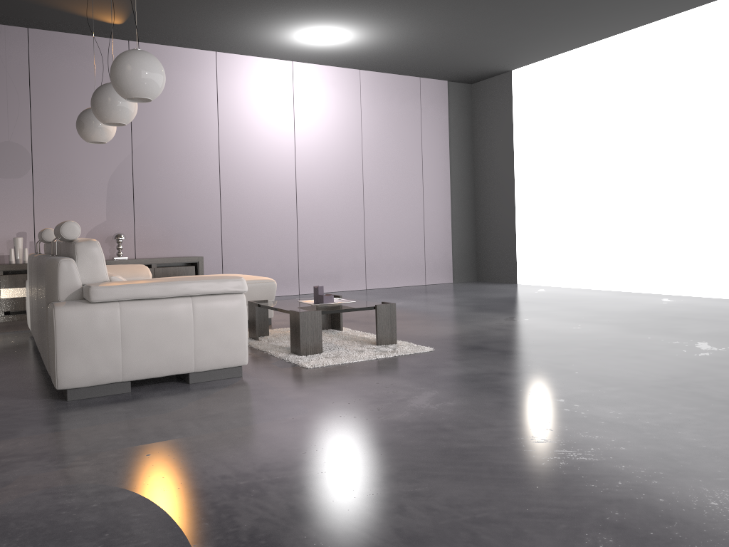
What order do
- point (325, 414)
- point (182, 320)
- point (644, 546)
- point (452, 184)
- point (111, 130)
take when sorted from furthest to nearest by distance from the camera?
point (452, 184) → point (111, 130) → point (182, 320) → point (325, 414) → point (644, 546)

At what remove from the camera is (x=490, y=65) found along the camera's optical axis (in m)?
8.54

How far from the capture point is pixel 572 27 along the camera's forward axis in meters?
7.05

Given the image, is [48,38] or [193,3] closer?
[193,3]

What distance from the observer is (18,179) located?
6.52 m

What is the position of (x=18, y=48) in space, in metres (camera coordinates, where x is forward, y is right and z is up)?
(6.53, -3.58, 2.00)

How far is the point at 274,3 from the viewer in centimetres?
608

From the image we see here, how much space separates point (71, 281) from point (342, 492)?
6.38 feet

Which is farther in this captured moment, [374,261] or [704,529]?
[374,261]

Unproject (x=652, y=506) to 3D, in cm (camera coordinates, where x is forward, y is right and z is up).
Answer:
(165, 75, -69)

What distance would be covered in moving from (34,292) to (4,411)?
1.47 metres

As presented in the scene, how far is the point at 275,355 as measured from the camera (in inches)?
155

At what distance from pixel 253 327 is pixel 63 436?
7.01 ft

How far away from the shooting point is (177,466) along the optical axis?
6.72 ft

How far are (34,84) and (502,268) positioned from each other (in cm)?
635

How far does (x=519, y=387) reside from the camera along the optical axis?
296cm

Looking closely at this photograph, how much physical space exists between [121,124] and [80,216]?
108 inches

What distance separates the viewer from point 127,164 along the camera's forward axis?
7.07 m

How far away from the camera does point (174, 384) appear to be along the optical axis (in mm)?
3231

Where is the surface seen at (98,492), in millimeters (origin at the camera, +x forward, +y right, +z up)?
(1851, -781, -734)

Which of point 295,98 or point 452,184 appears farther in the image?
point 452,184

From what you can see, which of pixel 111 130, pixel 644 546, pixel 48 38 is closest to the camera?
pixel 644 546

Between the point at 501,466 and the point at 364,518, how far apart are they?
54cm
